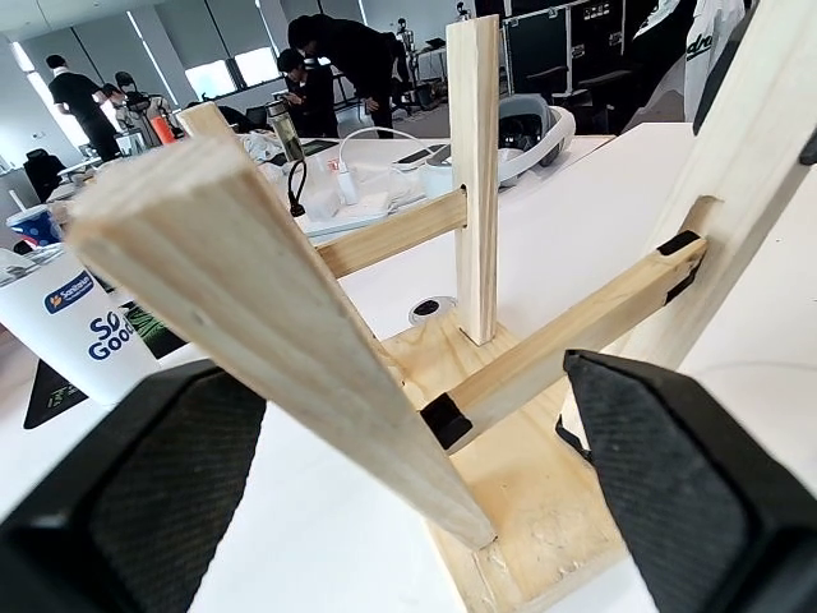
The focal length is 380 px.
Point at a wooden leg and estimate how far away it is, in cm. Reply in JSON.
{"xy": [472, 38], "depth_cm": 19.0}
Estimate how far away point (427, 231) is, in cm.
25.6
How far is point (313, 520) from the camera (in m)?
0.263
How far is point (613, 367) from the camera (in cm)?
7.6
